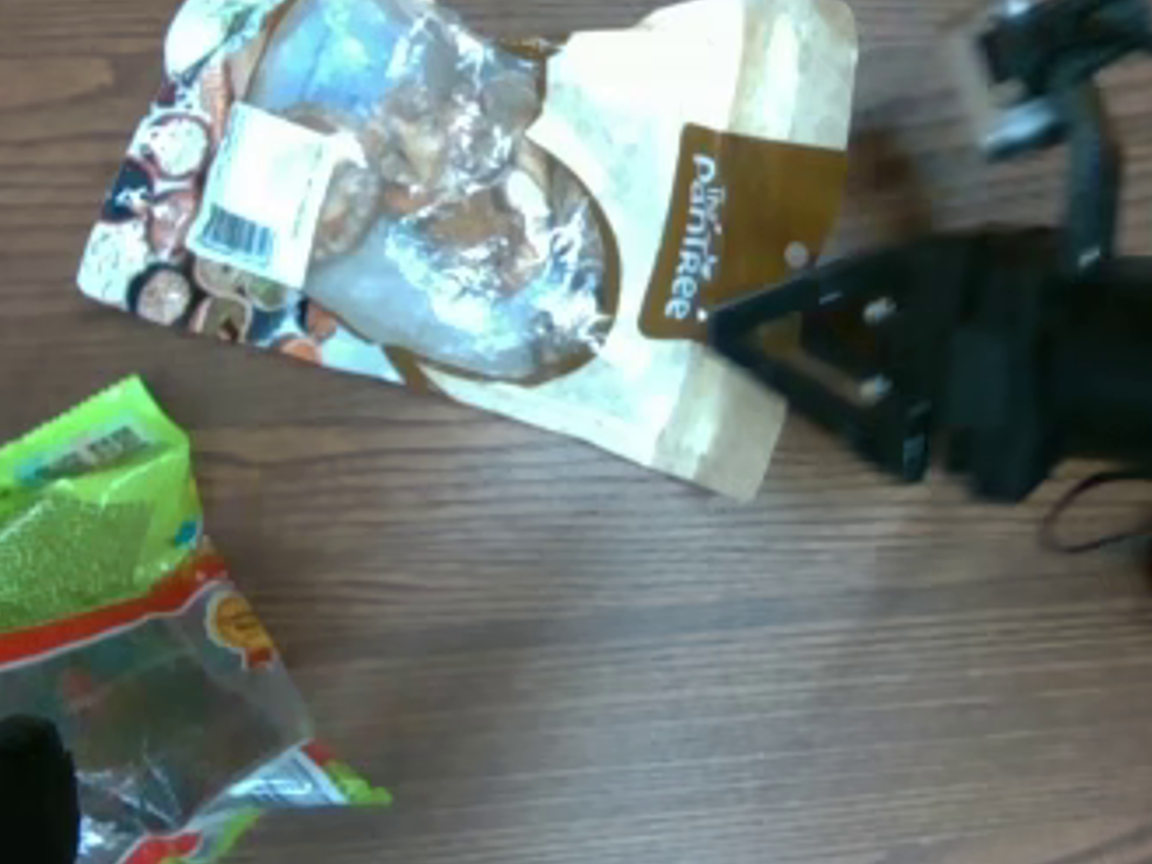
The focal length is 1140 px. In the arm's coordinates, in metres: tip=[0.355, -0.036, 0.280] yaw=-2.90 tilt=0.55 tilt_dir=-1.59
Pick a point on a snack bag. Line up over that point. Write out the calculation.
Snack bag: pixel (40, 603)
Going straight down, the gripper lands at: (517, 545)
Error right in the picture ≈ -0.132 m
Error up in the picture ≈ -0.013 m
Picture right, in the arm's axes = (cos(yaw), sin(yaw)) = (cos(-2.90), sin(-2.90)) = (-0.971, -0.239)
Picture up, in the arm's axes = (-sin(yaw), cos(yaw)) = (0.239, -0.971)
Move = error right × picture right + error up × picture up = -0.132 × (-0.971, -0.239) + (-0.013) × (0.239, -0.971) = (0.125, 0.044) m
New position = tip + move = (0.355, -0.036) + (0.125, 0.044) = (0.480, 0.008) m
Distance to move = √(0.125² + 0.044²) = 0.133 m
Lined up to begin with (within 0.02 m)? 0.133 ≥ 0.02, so no
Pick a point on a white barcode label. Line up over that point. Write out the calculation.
White barcode label: pixel (281, 155)
Going straight down, the gripper lands at: (517, 545)
Error right in the picture ≈ -0.074 m
Error up in the picture ≈ 0.118 m
Picture right, in the arm's axes = (cos(yaw), sin(yaw)) = (cos(-2.90), sin(-2.90)) = (-0.971, -0.239)
Picture up, in the arm's axes = (-sin(yaw), cos(yaw)) = (0.239, -0.971)
Move = error right × picture right + error up × picture up = -0.074 × (-0.971, -0.239) + 0.118 × (0.239, -0.971) = (0.100, -0.097) m
New position = tip + move = (0.355, -0.036) + (0.100, -0.097) = (0.455, -0.133) m
Distance to move = √(0.100² + (-0.097)²) = 0.139 m
Lined up to begin with (within 0.02 m)? 0.139 ≥ 0.02, so no
